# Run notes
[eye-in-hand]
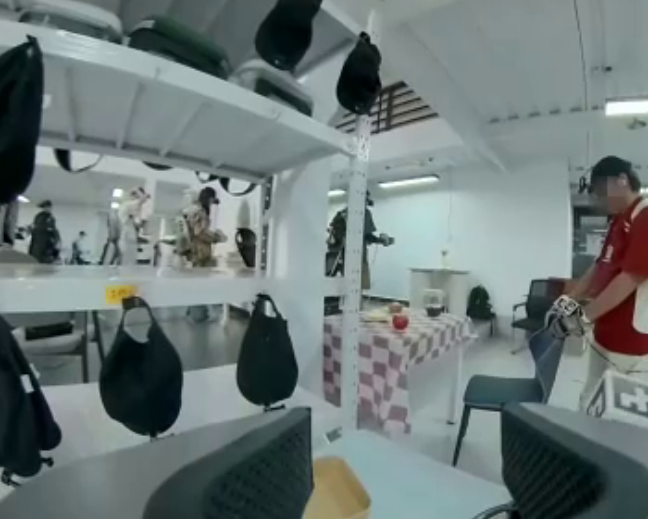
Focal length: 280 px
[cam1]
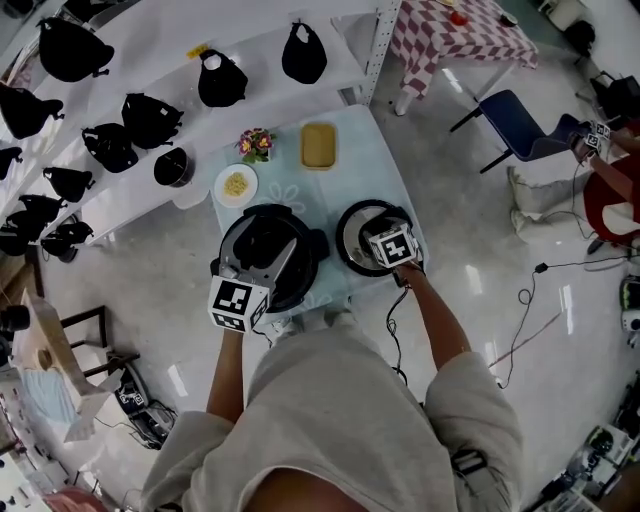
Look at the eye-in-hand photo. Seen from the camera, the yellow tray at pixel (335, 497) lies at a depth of 42 centimetres.
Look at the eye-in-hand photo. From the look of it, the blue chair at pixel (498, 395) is 110 centimetres from the camera.
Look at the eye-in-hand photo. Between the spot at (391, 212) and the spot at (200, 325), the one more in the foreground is the spot at (200, 325).
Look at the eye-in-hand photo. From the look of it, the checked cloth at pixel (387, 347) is 113 centimetres from the camera.
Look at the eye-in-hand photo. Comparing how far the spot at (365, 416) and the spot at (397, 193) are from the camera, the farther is the spot at (397, 193).
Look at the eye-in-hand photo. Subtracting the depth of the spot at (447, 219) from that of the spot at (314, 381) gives -282 centimetres.
